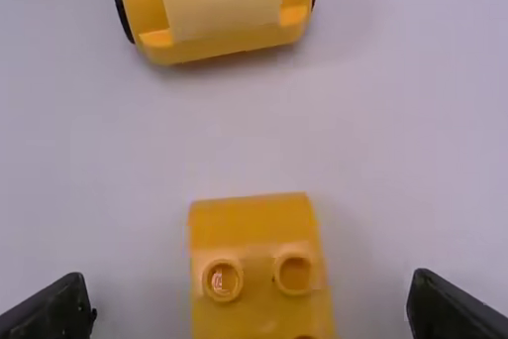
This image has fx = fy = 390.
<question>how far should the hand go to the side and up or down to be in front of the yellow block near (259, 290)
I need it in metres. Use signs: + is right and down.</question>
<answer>(0.002, -0.009)</answer>
